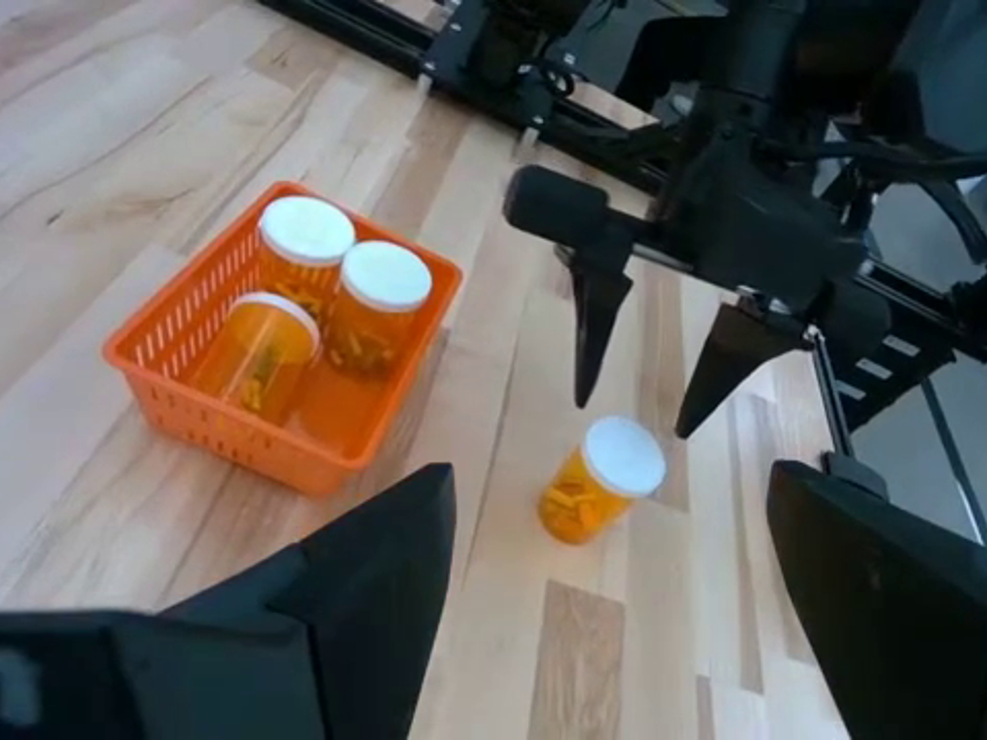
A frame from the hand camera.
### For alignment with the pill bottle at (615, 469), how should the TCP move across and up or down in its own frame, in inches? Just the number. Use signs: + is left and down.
[-0.7, 3.9]

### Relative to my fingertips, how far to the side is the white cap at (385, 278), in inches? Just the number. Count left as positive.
3.8

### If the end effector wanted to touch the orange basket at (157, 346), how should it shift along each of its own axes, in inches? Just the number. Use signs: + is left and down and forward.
[7.3, 1.2, 7.0]

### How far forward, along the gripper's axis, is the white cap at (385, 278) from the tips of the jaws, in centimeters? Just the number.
23.6

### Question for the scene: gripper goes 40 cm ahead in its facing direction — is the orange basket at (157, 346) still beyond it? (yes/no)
No

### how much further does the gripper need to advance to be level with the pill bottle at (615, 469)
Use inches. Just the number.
7.7

